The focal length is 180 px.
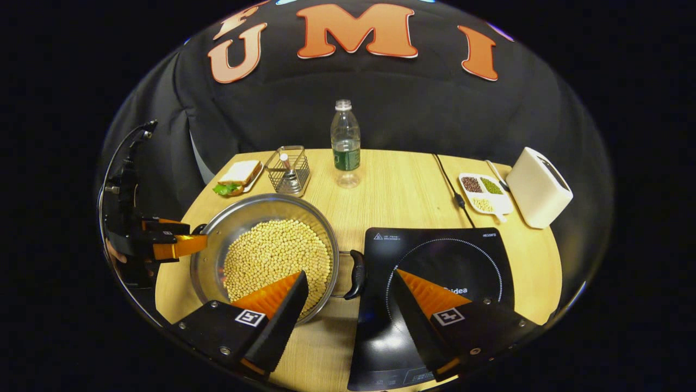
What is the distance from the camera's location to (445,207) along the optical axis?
13.91 inches

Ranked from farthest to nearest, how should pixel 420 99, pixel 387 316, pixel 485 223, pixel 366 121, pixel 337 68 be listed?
pixel 366 121, pixel 420 99, pixel 337 68, pixel 485 223, pixel 387 316

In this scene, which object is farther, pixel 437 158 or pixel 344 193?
pixel 437 158

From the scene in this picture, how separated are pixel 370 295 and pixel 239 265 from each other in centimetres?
22.4

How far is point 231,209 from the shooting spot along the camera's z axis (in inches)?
10.34

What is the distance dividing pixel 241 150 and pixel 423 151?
793mm

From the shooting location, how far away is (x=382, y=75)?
0.375 m

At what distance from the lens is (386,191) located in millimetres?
393

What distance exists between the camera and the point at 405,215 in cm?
34.0

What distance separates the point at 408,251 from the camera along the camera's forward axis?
0.236m

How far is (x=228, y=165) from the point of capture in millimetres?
500

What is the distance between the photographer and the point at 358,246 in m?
0.292

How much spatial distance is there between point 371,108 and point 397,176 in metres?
0.273

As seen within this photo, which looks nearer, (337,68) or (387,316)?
(387,316)

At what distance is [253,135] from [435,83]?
2.324ft

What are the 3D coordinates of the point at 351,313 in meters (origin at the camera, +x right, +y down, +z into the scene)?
(0.003, 0.185, 0.201)

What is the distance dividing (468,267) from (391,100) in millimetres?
531

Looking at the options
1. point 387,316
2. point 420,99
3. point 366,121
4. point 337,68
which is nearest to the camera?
point 387,316

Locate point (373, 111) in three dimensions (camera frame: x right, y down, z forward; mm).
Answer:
(77, -326, 491)

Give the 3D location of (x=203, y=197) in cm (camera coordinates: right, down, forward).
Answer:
(-43.9, -1.0, 38.8)

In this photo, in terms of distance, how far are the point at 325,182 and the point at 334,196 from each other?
0.204ft

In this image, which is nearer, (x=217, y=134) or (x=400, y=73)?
(x=400, y=73)

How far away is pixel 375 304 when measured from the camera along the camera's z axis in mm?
184
